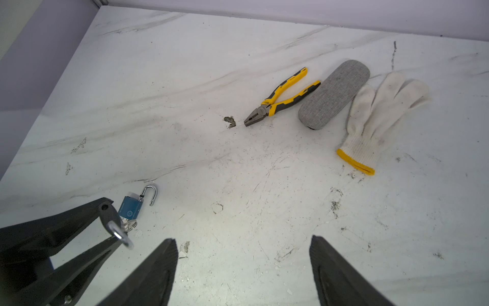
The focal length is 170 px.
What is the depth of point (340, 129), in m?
0.338
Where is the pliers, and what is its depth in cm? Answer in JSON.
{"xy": [269, 107], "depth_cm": 35.5}
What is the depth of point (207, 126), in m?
0.380
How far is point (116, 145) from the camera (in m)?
0.400
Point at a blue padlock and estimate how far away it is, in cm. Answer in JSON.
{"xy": [130, 208], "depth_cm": 34.1}
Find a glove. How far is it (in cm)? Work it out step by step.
Pixel: (376, 118)
Edge pixels: (345, 161), (405, 79)
Size in pixels = √((405 - 345)² + (161 - 79)²) = 102 px
Physical size ≈ 19.7 cm
Depth = focal length · physical size / size in pixels = 170 · 19.7 / 102 = 32.8 cm
